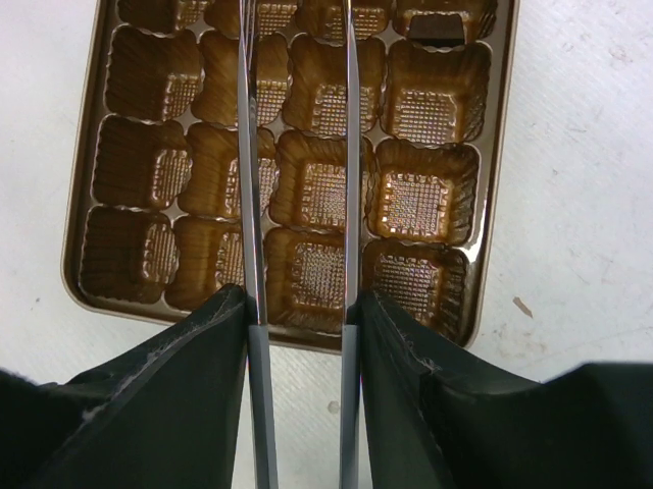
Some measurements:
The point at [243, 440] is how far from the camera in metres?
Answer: 0.085 meters.
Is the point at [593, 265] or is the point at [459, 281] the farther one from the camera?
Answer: The point at [593, 265].
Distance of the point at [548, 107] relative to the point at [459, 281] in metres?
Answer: 0.111 meters.
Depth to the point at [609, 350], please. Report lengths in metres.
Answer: 0.220 meters.
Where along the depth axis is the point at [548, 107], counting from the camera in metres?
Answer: 0.227 meters.
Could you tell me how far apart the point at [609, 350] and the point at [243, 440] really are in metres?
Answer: 0.206 meters.
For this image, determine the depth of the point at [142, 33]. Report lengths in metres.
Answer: 0.210 meters.
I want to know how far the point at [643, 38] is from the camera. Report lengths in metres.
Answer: 0.223 meters.
